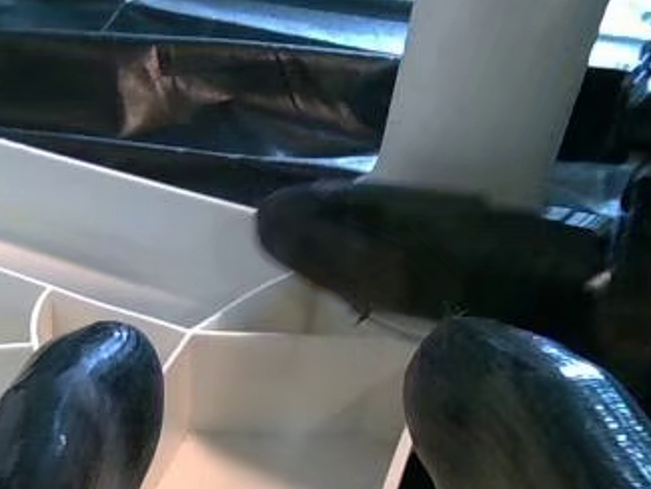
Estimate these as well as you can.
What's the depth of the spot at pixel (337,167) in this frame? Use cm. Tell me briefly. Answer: The camera depth at the spot at pixel (337,167) is 28.9cm.
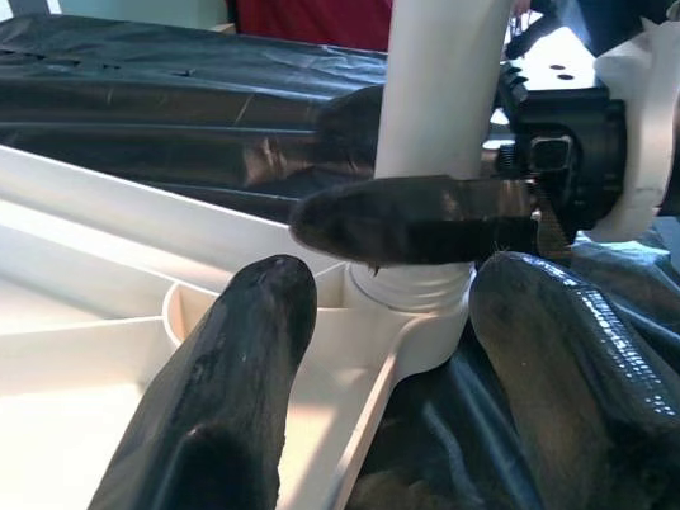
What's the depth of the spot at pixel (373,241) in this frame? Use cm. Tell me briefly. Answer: The camera depth at the spot at pixel (373,241) is 15.0cm.
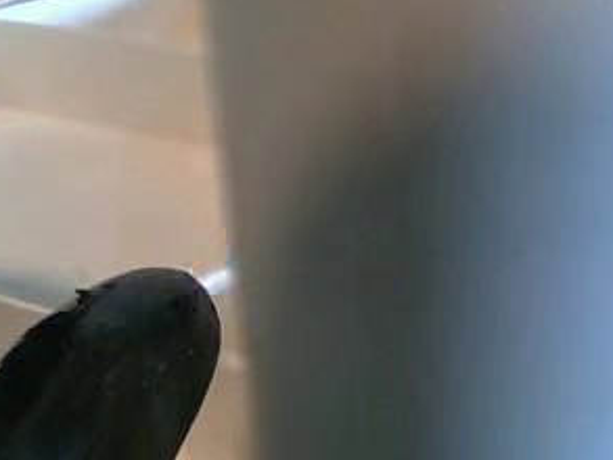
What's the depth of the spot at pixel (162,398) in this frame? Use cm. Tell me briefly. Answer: The camera depth at the spot at pixel (162,398) is 8.5cm.
